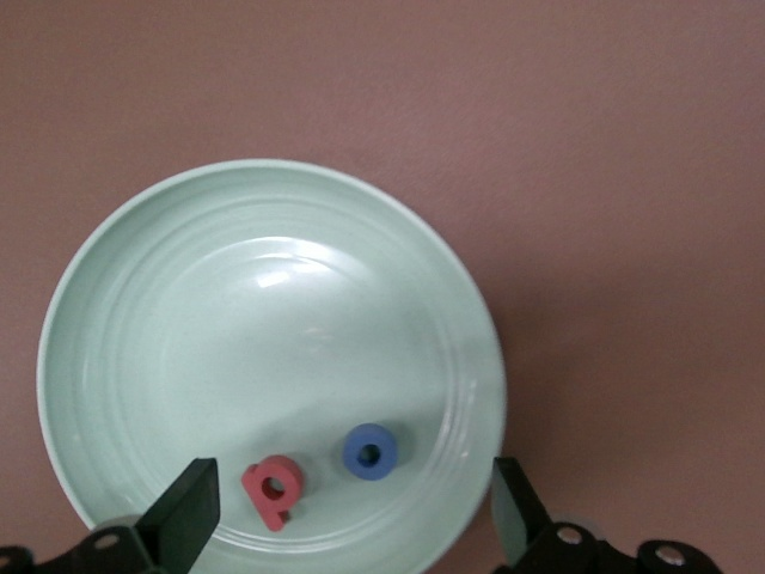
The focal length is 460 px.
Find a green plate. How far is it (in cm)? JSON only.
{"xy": [155, 300], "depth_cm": 21.0}
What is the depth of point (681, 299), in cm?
20.8
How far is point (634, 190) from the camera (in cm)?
20.5
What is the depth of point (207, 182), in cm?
18.8
